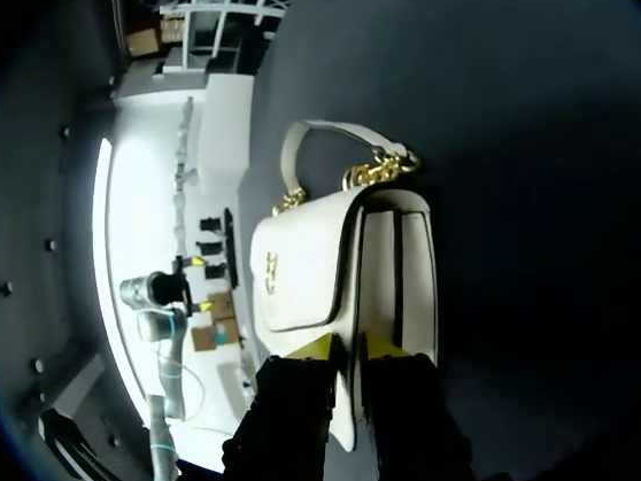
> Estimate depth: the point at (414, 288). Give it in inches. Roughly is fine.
About 5 in
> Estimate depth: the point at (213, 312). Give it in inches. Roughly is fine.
About 101 in
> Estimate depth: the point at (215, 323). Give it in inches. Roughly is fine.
About 99 in
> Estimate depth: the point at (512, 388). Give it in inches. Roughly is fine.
About 3 in
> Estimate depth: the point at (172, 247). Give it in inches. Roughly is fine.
About 106 in
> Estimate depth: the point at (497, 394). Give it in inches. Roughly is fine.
About 3 in
